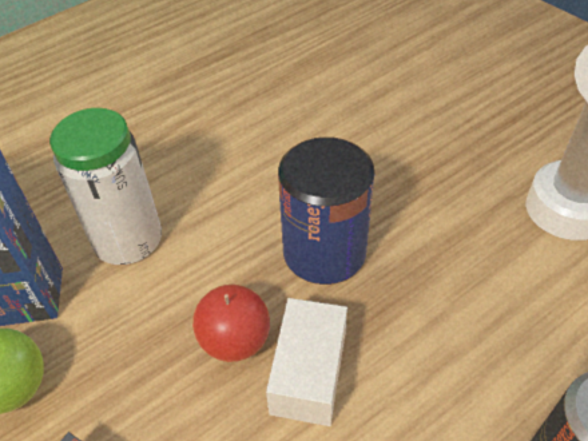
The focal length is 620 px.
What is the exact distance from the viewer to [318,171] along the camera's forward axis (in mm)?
476

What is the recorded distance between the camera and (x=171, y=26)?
2.660 feet

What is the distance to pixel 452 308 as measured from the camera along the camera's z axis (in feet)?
1.72

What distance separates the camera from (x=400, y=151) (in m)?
0.65

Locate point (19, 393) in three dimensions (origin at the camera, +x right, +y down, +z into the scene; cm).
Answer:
(-20.2, 12.7, 44.3)

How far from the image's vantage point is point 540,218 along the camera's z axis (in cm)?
56.7

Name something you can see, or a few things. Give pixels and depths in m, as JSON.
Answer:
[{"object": "can", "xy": [325, 209], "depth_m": 0.462}, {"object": "block", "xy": [308, 362], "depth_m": 0.450}, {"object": "jar", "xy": [106, 185], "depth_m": 0.478}]

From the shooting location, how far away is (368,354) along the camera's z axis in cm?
49.7

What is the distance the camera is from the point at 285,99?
706mm

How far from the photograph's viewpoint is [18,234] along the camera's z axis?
45.8 centimetres

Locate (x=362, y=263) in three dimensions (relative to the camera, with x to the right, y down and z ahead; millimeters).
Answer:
(59, 38, 547)
